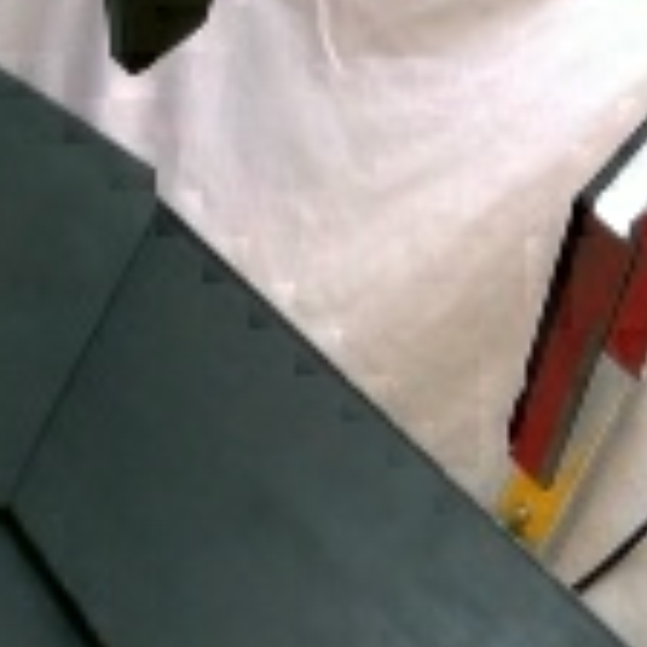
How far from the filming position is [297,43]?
2.578ft

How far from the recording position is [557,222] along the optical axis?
2.062ft

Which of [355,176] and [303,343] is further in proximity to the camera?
[355,176]

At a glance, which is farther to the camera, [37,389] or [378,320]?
[378,320]

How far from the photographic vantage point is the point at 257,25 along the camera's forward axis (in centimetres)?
80.7

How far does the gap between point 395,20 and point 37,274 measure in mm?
347

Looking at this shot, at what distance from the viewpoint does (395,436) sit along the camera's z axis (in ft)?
1.81

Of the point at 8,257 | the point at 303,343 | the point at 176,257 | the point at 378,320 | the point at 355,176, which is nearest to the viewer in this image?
the point at 8,257

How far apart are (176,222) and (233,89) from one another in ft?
0.60

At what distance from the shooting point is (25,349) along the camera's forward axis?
0.53m

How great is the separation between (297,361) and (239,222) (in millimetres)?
215

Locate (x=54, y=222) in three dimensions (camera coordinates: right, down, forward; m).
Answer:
(-0.170, -0.048, 0.568)

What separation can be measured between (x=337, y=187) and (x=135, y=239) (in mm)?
176

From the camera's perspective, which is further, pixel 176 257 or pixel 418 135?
pixel 418 135

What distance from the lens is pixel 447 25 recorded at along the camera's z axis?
0.72 meters

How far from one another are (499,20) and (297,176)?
18.3 cm

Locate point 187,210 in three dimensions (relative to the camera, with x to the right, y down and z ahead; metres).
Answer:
(-0.119, -0.073, 0.791)

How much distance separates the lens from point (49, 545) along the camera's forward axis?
493 millimetres

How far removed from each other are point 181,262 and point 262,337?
7.9 cm

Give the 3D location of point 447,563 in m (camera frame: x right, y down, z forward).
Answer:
(0.068, 0.099, 0.498)

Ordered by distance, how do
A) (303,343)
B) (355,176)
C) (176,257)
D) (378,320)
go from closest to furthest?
1. (303,343)
2. (176,257)
3. (378,320)
4. (355,176)

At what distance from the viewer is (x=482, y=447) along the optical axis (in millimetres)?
625

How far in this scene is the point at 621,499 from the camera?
584 millimetres
